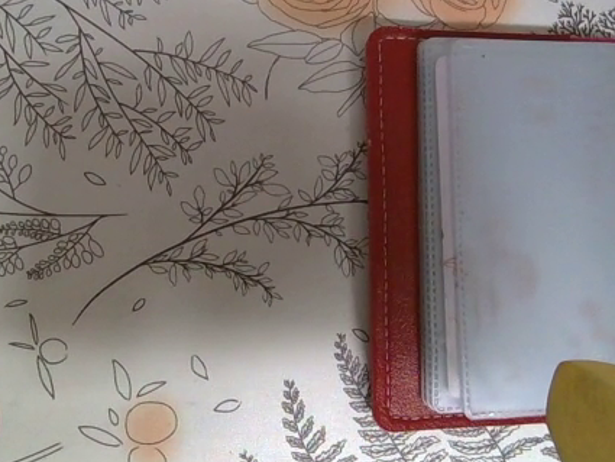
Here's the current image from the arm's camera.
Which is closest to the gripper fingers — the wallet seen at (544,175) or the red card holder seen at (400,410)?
The red card holder
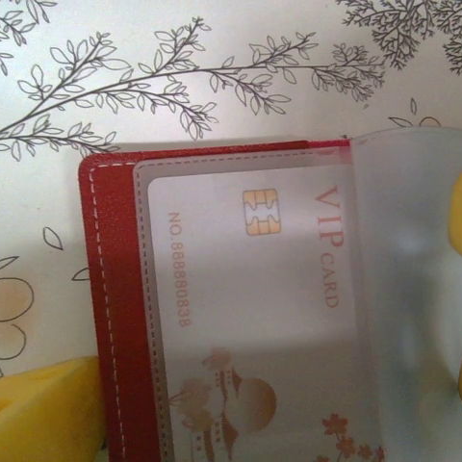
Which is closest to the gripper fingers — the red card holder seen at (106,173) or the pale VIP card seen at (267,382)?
The pale VIP card
